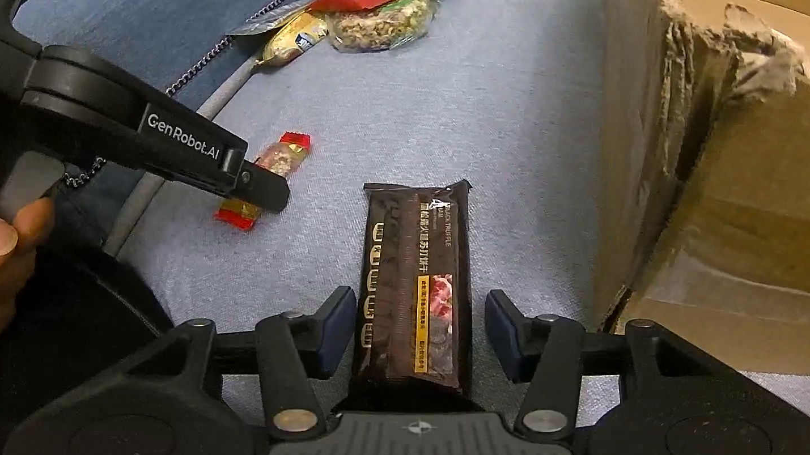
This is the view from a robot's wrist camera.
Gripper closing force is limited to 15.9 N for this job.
[request] Would a 1 inch slot accommodate the dark brown chocolate packet at (x=414, y=284) widthwise? Yes or no?
[reply] no
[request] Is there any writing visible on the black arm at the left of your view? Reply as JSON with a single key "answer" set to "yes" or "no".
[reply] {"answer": "yes"}
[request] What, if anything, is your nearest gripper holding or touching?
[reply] It doesn't appear to be gripping anything, though its open jaws are on either side of a dark packet.
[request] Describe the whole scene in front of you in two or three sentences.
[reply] A dark packet with printed text and a small picture lies on a grey-blue fabric surface, between two black gripper jaws. A worn cardboard box stands on the right, and more wrapped snacks lie towards the back. On the left, a hand is partly visible beside a black device labelled GenRobot.AI, close to a small red and yellow wrapped item.
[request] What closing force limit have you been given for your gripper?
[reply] 15.9 N
